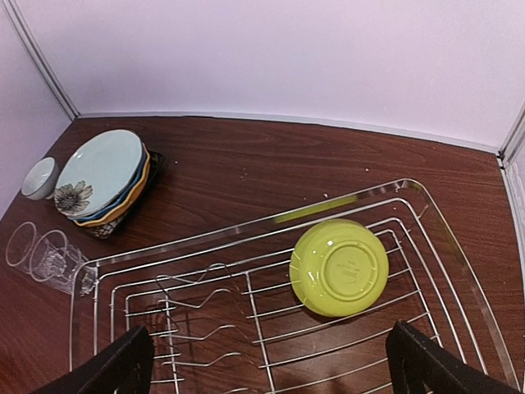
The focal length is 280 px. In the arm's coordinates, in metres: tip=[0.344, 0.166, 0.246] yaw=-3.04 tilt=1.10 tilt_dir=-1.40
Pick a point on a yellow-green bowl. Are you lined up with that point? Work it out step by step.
Yellow-green bowl: pixel (340, 260)
Where the gripper would land if it went straight down: (301, 370)
Gap right in the picture: about 0.047 m
Gap up in the picture: about 0.097 m
Picture right, in the arm's axes = (cos(yaw), sin(yaw)) = (cos(-3.04), sin(-3.04)) = (-0.995, -0.101)
Picture up, in the arm's axes = (-sin(yaw), cos(yaw)) = (0.101, -0.995)
Move = gap right * picture right + gap up * picture up = 0.047 * (-0.995, -0.101) + 0.097 * (0.101, -0.995) = (-0.037, -0.101) m
Target = tip + move = (0.344, 0.166) + (-0.037, -0.101) = (0.307, 0.065) m
Distance to move = sqrt((-0.037)^2 + (-0.101)^2) = 0.108 m
Lined up (within 0.02 m)? 0.108 >= 0.02, so no
